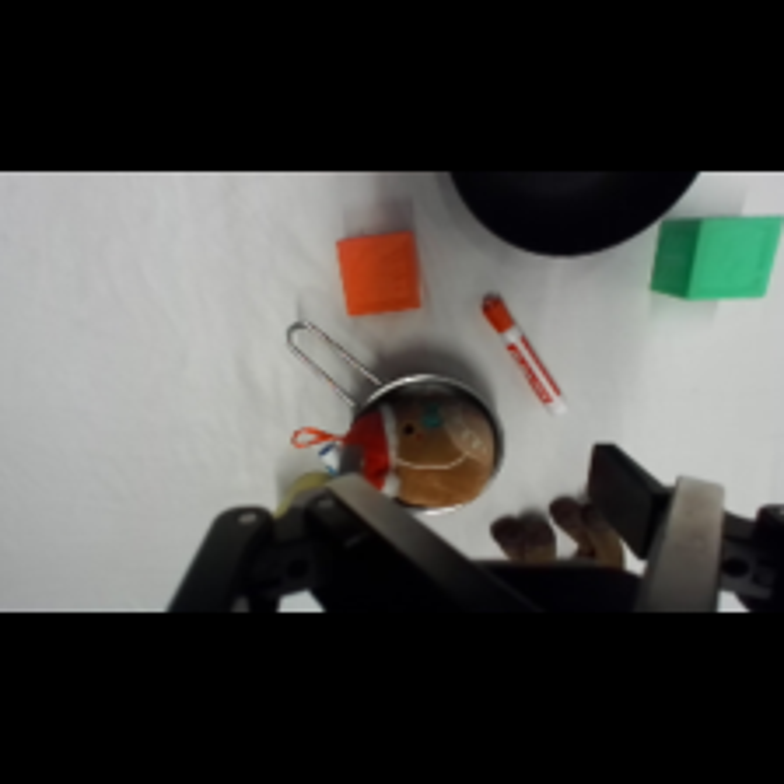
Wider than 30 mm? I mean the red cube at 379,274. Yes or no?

Yes

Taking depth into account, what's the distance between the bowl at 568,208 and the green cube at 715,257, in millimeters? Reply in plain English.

roughly 105 mm

